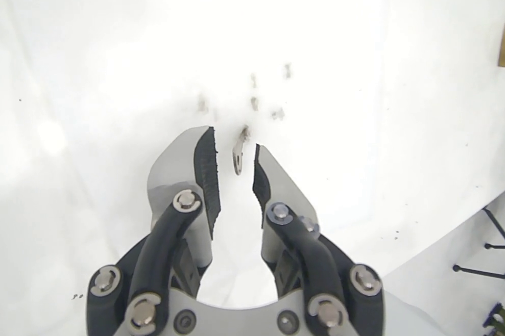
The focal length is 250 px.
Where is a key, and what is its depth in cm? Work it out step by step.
Position in the image: (239, 159)
Edge pixels: (235, 172), (242, 129)
Span in pixels = √((242 - 235)² + (172 - 129)²) = 44 px
Physical span ≈ 2.8 cm
Distance from the camera = focal length · physical span / span in pixels = 250 · 2.8 / 44 = 15.9 cm
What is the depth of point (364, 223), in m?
0.239
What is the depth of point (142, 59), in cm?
11.9
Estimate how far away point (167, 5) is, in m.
0.115
